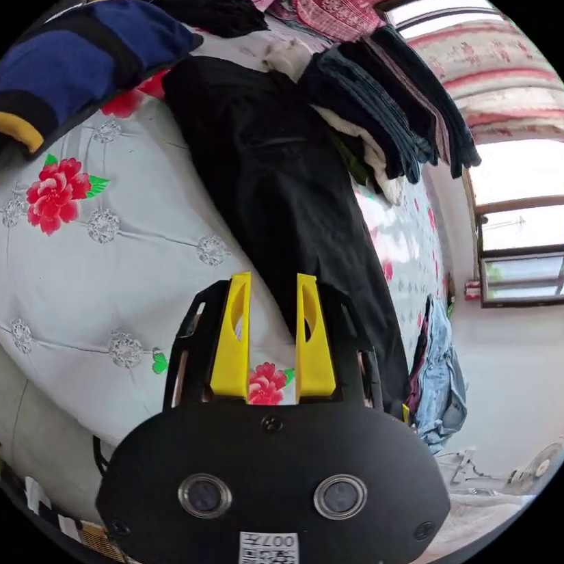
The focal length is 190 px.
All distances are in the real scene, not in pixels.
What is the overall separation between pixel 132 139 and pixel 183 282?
0.18 m

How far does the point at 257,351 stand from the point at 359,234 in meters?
0.30

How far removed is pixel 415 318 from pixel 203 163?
3.050 ft

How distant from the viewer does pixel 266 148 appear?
209mm

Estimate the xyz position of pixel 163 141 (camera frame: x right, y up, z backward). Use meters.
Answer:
(-0.141, 0.165, -0.163)

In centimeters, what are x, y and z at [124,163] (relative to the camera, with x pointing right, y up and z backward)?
(-17.1, 12.7, -13.9)

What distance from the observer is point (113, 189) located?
5.36 inches

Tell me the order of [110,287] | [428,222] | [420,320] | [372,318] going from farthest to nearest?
[428,222]
[420,320]
[372,318]
[110,287]

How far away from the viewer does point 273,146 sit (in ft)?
0.71

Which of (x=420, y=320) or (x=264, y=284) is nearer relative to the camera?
(x=264, y=284)

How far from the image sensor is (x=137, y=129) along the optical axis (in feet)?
0.46

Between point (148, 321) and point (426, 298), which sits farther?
point (426, 298)

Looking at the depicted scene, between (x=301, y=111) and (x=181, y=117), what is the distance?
230 millimetres

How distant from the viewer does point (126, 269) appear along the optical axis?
0.494 ft

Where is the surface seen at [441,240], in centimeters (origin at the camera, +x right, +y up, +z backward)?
(163.9, 40.5, -153.4)

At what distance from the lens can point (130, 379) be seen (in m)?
0.14

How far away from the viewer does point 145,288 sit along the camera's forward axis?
163mm

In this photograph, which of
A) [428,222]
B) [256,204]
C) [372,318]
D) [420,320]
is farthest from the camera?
[428,222]

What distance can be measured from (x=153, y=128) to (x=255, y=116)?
13.4 centimetres

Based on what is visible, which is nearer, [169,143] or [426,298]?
[169,143]

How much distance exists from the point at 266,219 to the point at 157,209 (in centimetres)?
12.5

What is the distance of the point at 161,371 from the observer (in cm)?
16.4

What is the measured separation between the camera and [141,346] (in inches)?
6.09
